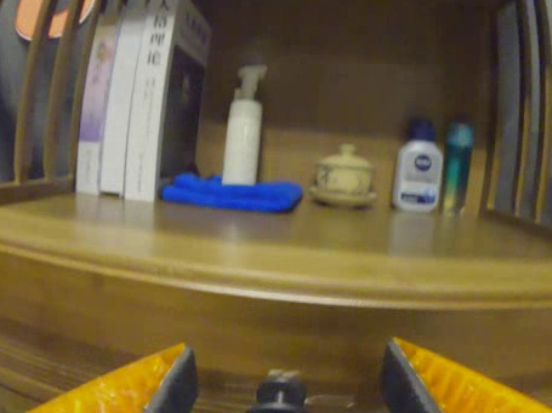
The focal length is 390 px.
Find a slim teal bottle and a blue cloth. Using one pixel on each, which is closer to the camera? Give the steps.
Slim teal bottle: at (460, 133), depth ≈ 53.9 cm
Blue cloth: at (197, 191), depth ≈ 44.1 cm
Depths: 44.1 < 53.9
Closer: blue cloth
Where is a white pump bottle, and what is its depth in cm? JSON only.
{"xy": [239, 164], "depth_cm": 52.4}
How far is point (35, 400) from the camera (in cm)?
20.4
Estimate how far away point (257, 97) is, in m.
0.583
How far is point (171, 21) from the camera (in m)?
0.408
